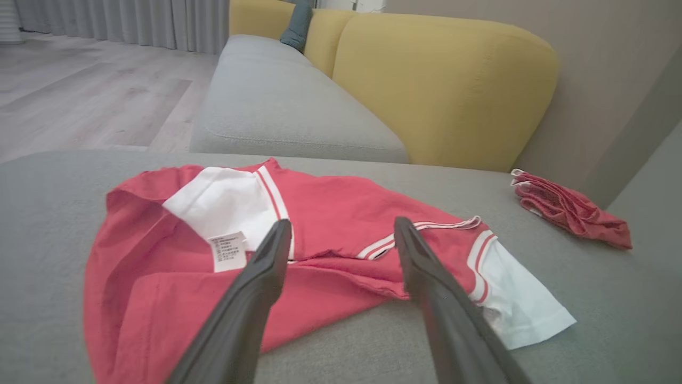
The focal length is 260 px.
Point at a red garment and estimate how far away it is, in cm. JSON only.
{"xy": [557, 203], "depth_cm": 41.3}
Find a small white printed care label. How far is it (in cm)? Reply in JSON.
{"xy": [228, 243], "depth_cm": 22.3}
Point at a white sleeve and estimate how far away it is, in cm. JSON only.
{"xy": [526, 316], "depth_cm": 25.0}
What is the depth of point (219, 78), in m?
0.900
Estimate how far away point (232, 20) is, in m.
2.293
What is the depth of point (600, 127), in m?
0.614
